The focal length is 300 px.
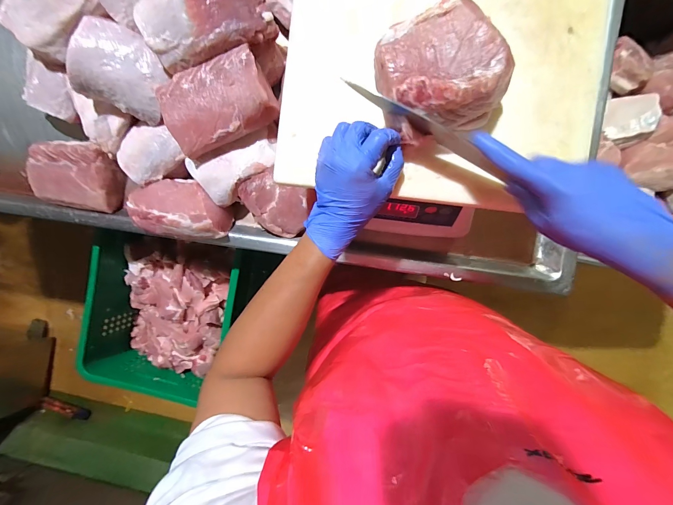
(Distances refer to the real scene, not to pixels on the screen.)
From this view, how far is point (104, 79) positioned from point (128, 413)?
1556 mm

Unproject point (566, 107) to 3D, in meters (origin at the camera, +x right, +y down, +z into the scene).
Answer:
(0.270, -0.170, 0.354)

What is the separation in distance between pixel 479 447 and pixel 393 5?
47.7 cm

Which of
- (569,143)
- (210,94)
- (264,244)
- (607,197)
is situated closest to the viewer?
(607,197)

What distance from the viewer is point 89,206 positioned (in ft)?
1.862

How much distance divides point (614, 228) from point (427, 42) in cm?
25.2

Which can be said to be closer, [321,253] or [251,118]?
[321,253]

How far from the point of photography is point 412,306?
0.405 meters

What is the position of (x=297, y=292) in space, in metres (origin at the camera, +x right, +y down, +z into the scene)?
(-0.047, 0.048, 0.356)

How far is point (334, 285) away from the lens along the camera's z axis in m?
0.758

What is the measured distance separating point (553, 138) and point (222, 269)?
2.252ft

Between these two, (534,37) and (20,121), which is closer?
(534,37)

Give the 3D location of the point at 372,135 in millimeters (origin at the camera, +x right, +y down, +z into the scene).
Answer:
(38, -125, 323)

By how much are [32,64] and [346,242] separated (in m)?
0.662

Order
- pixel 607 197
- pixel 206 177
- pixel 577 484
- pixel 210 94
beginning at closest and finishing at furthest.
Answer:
pixel 577 484, pixel 607 197, pixel 210 94, pixel 206 177

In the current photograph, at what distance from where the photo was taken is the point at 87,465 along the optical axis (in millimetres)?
1293

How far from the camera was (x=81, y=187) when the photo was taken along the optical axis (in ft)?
1.820

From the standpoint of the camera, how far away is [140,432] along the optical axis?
143.1 cm

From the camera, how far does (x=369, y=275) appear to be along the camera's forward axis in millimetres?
766

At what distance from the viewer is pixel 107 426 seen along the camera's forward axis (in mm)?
1387

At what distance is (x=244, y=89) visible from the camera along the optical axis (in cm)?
46.0

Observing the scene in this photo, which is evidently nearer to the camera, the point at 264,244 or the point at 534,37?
the point at 534,37

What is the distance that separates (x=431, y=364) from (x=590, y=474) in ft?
0.361
